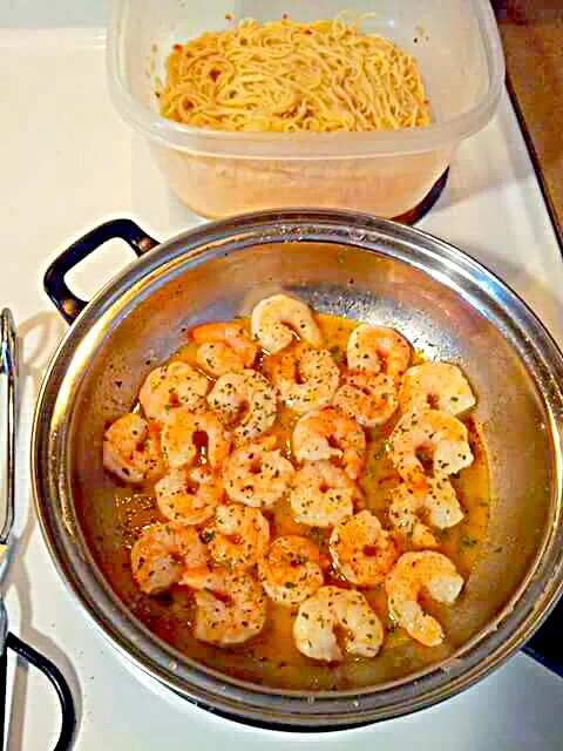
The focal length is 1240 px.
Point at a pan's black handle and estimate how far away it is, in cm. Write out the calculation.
Position in the image: (83, 252)
Edge pixels: (49, 296), (134, 222)
Size in pixels = sqrt((134 - 49)**2 + (296 - 222)**2) = 113 px
True size ~ 6.9 cm
Depth = focal length * true size / size in pixels = 1240 * 6.9 / 113 = 75.7 cm
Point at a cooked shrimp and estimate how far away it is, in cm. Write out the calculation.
Position in the image: (412, 587)
Edge pixels: (414, 638), (427, 550)
Size in pixels = sqrt((427 - 414)**2 + (638 - 550)**2) = 89 px
True size ~ 5.1 cm
Depth = focal length * true size / size in pixels = 1240 * 5.1 / 89 = 71.1 cm
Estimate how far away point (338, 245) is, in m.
0.781
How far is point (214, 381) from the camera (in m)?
0.793
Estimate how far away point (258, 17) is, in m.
0.919
